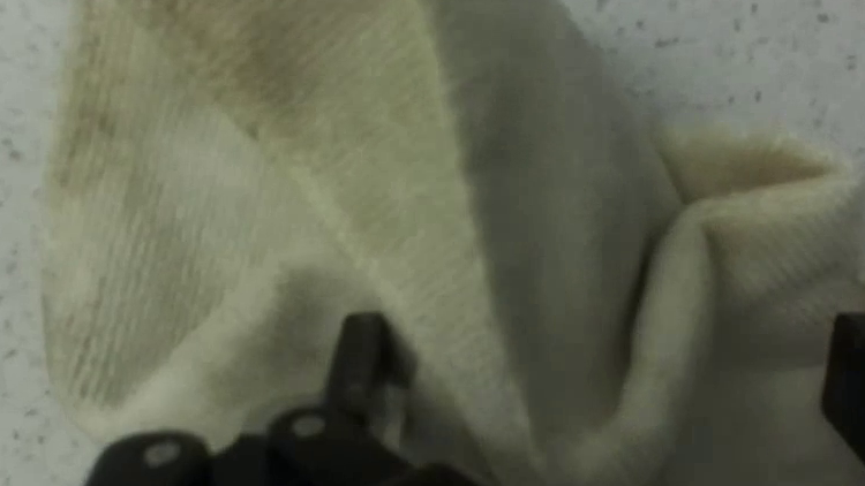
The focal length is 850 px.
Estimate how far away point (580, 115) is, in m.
0.14
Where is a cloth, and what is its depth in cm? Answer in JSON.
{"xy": [413, 118], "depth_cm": 13.2}
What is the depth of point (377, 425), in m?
0.14
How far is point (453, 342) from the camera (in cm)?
13.5
